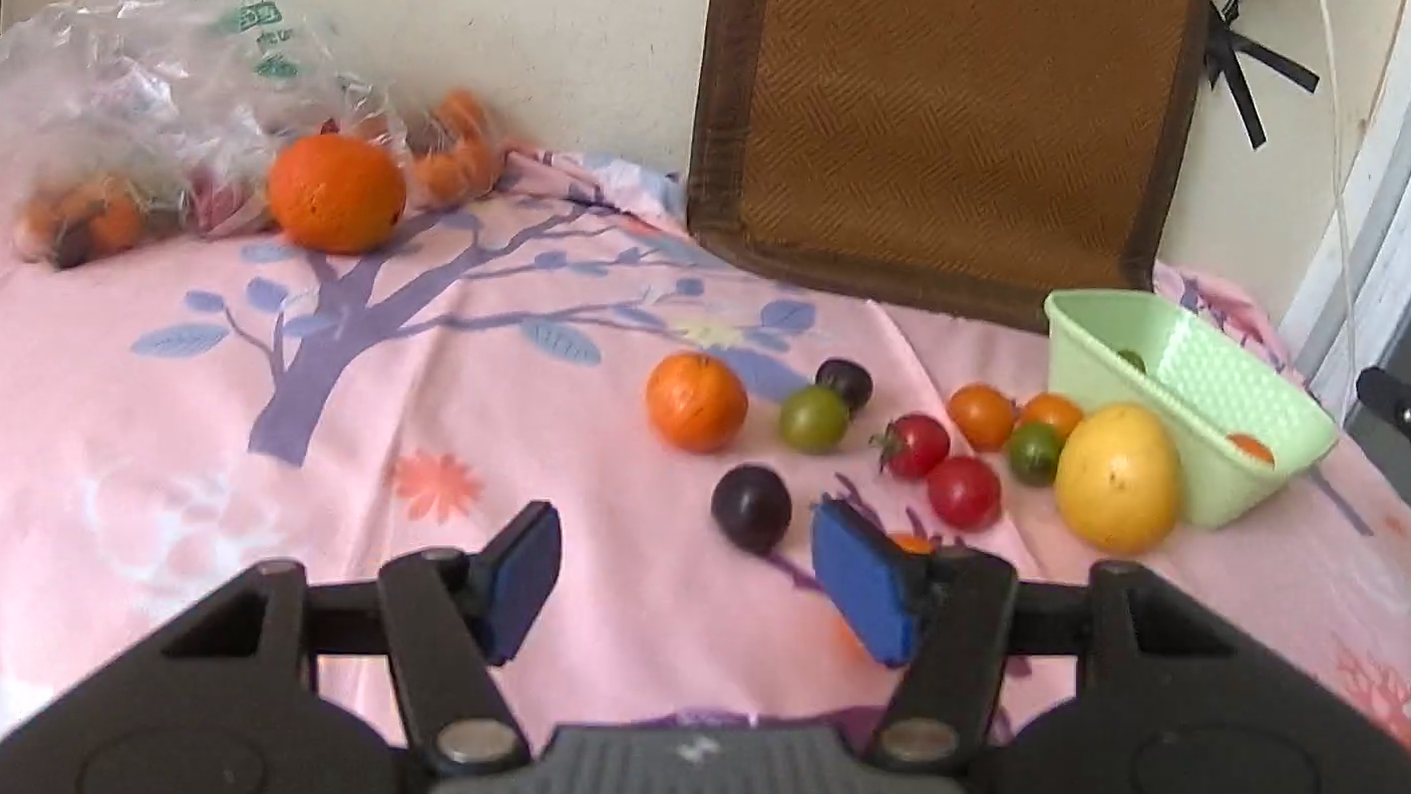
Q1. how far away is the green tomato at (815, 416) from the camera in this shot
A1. 11.6 inches

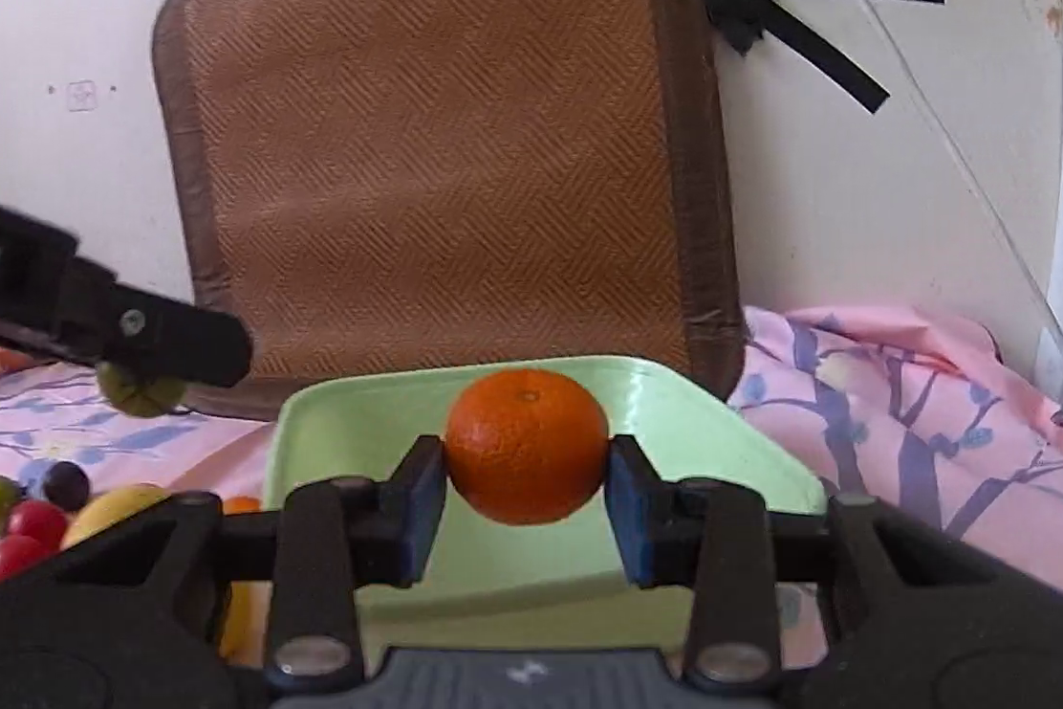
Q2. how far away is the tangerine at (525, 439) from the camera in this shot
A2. 4.9 inches

